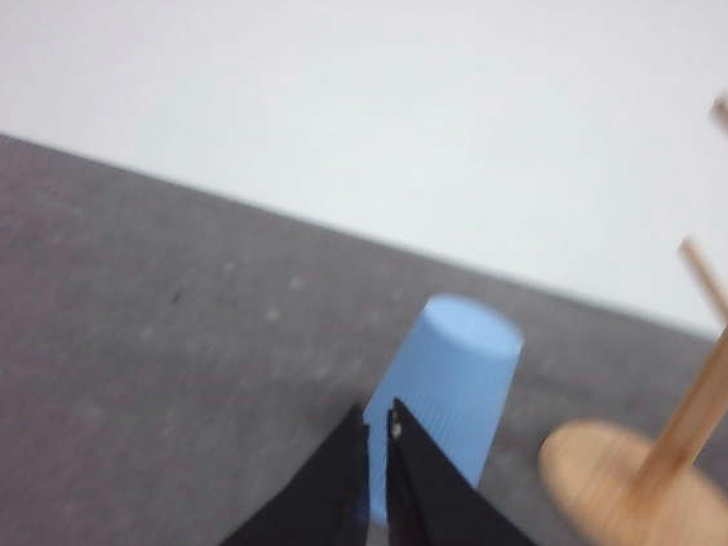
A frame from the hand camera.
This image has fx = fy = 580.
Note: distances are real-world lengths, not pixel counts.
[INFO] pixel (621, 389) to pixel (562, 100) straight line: 35.2 centimeters
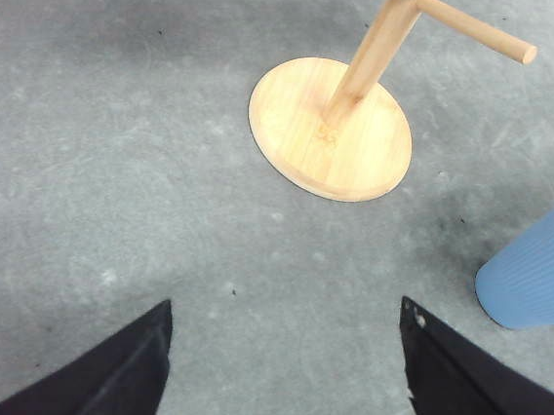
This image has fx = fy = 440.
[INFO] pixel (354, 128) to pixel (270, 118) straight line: 7.7 centimeters
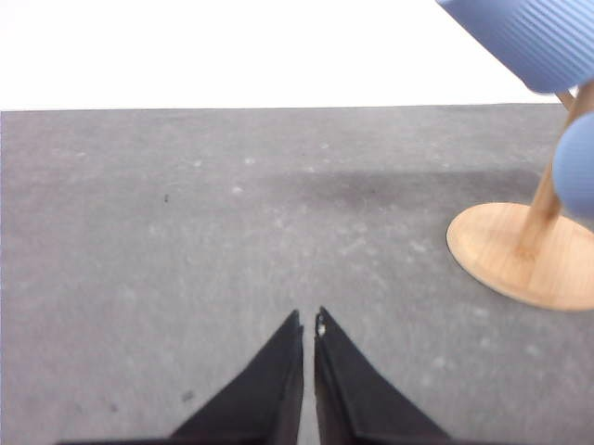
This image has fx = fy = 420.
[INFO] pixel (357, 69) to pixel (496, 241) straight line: 41.5 centimeters
